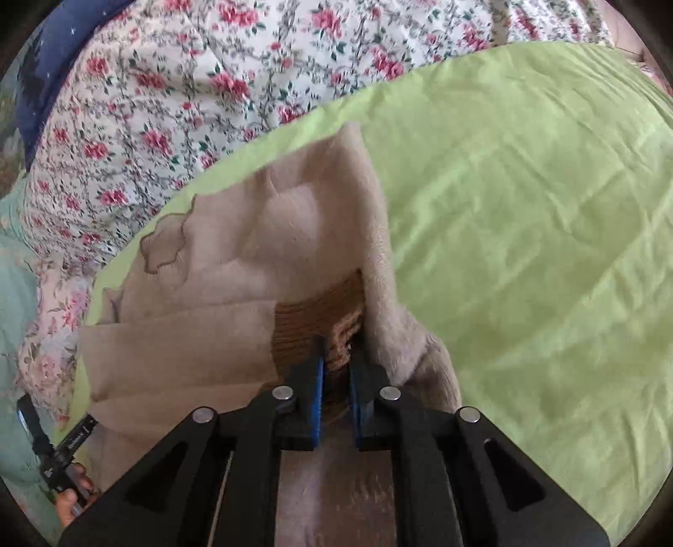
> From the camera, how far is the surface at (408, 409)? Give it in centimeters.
6.6
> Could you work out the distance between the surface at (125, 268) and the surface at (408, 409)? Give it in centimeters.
47.8
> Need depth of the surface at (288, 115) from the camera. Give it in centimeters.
30.0
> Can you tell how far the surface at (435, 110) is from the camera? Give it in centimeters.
18.2
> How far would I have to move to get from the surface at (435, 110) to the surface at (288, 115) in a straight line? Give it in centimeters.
20.5
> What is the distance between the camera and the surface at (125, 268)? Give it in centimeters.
34.4
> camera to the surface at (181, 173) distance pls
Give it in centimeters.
33.2
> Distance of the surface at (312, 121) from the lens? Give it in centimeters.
27.3
